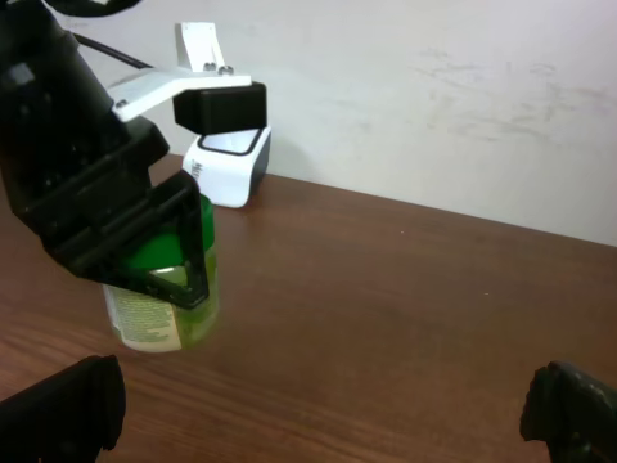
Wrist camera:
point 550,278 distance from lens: 481 millimeters
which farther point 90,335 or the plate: not found
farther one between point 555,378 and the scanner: the scanner
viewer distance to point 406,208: 604 millimeters
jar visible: yes
